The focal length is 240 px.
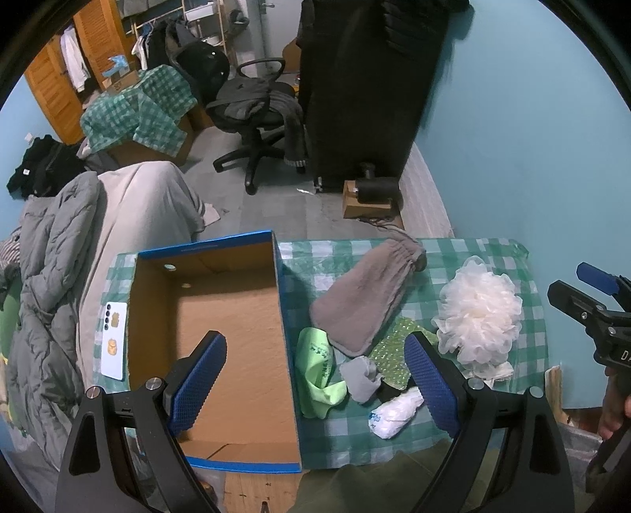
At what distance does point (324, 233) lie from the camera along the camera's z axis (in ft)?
4.036

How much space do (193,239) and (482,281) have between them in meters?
1.317

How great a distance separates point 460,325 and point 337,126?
91.2 centimetres

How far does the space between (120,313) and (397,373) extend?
1.691ft

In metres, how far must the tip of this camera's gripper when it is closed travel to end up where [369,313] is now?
0.186

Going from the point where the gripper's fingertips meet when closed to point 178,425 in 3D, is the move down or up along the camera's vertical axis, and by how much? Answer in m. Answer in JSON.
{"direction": "down", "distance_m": 0.019}

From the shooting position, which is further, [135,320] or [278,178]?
[278,178]

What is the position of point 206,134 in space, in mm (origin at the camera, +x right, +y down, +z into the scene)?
(-864, -1054, 1619)

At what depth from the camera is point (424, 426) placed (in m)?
0.298

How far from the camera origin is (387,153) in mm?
1031

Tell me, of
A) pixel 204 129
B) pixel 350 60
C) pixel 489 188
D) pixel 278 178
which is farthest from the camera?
pixel 204 129

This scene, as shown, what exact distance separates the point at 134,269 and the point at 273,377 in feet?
0.886

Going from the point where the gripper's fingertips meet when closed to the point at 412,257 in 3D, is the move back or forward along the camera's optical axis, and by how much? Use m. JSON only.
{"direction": "forward", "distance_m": 0.174}

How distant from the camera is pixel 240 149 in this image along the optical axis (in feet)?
4.394

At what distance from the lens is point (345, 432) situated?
302 millimetres

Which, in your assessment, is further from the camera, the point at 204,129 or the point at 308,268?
the point at 204,129

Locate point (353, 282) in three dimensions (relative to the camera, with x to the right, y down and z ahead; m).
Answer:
(0.050, 0.022, 0.301)

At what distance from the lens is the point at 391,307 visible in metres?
0.310

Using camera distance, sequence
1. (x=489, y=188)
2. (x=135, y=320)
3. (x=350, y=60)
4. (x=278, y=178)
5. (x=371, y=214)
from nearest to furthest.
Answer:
(x=135, y=320)
(x=489, y=188)
(x=350, y=60)
(x=371, y=214)
(x=278, y=178)

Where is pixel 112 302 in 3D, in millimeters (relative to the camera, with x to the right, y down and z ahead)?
(-419, 79, 373)

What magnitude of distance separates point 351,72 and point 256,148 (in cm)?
82.8

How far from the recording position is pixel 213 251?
0.329 meters

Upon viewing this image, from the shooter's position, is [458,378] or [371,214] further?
[371,214]

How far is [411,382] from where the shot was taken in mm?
314

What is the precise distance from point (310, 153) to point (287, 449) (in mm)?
1235

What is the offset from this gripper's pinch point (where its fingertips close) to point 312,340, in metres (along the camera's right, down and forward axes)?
(-0.001, 0.075, 0.212)

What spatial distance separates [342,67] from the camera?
2.022 feet
